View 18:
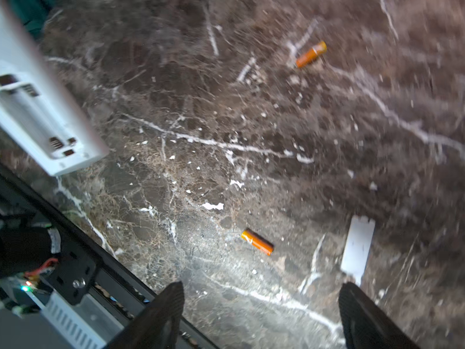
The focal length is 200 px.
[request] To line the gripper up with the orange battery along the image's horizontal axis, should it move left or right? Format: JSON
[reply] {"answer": "right"}
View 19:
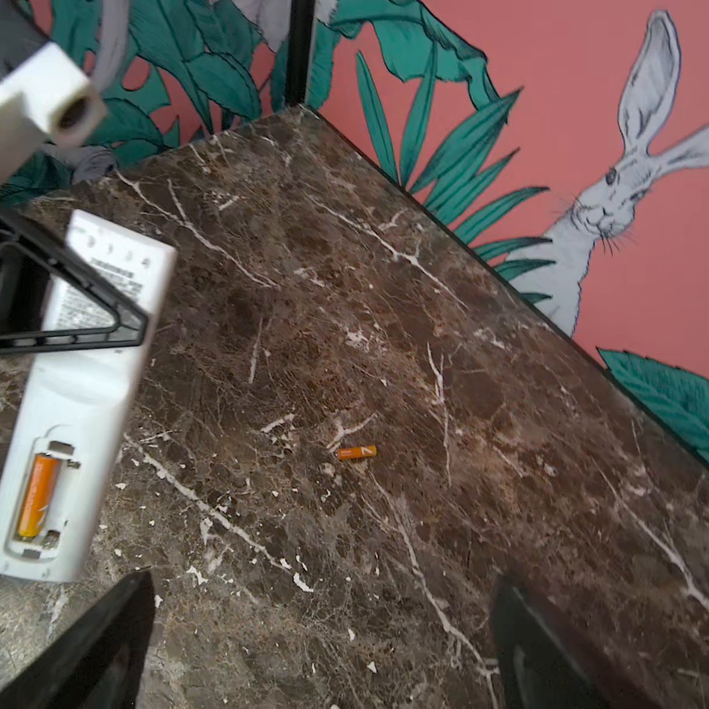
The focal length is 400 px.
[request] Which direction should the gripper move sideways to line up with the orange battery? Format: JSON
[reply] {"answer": "left"}
